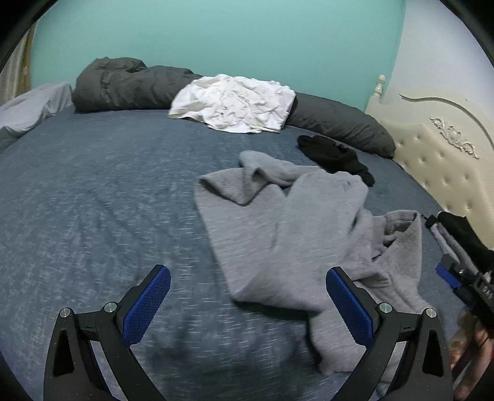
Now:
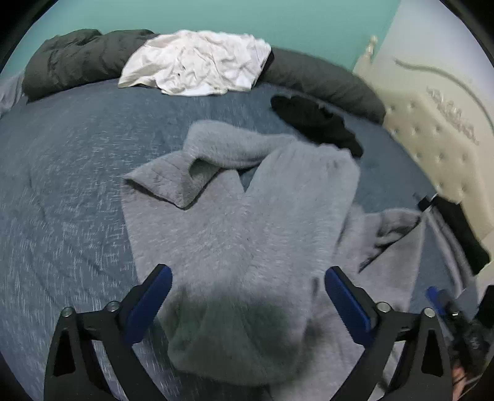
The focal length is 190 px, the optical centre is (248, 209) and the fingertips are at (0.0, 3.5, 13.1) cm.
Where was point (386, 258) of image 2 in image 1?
[393, 249]
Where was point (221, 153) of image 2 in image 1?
[269, 171]
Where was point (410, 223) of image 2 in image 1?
[409, 220]
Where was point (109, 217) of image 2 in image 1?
[182, 205]
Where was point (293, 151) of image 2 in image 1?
[318, 175]
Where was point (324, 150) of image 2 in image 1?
[341, 175]
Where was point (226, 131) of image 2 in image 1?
[270, 158]
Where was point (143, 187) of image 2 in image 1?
[213, 187]
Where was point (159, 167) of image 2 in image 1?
[225, 175]
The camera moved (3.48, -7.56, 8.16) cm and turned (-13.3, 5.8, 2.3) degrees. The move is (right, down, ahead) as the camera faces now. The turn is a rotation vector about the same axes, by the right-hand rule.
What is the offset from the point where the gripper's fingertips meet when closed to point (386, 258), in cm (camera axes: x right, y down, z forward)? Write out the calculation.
Same point in image 1: (393, 249)
Lens distortion: large, but it mostly cancels out here
With the camera's turn undone = (393, 249) rotated by (13.3, -5.8, -2.3) degrees = (363, 198)
Disparity in y = 198 − 258 = -60 px
Pixels from centre = 198 − 209 = -11 px
Depth = (focal length × move down − pixels from centre × move ahead) ÷ disparity = (190 × (-7.56) − (-11) × 8.16) ÷ (-60) = (-1436.4 − (-89.76)) ÷ (-60) = -1346.64 ÷ (-60) = 22.4 cm
Right of the camera ≈ 20.9 cm
Down from the camera ≈ 7.3 cm
Offset = (right, down, depth) − fingertips = (20.9, 7.3, 22.4) − (0.0, 3.5, 13.1) = (20.9, 3.8, 9.3) cm
Is that point where the fingertips would close? no
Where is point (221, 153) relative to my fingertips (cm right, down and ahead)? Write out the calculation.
Same point in image 1: (269, 171)
Lens distortion: small
With the camera's turn undone = (269, 171) rotated by (13.3, -5.8, -2.3) degrees = (248, 122)
Disparity in y = 122 − 153 = -31 px
Pixels from centre = 122 − 209 = -87 px
Depth = (focal length × move down − pixels from centre × move ahead) ÷ disparity = (190 × (-7.56) − (-87) × 8.16) ÷ (-31) = (-1436.4 − (-709.92)) ÷ (-31) = -726.48 ÷ (-31) = 23.4 cm
Right of the camera ≈ -3.4 cm
Down from the camera ≈ -7.3 cm
Offset = (right, down, depth) − fingertips = (-3.4, -7.3, 23.4) − (0.0, 3.5, 13.1) = (-3.4, -10.8, 10.3) cm
Is that point where the fingertips would close? no
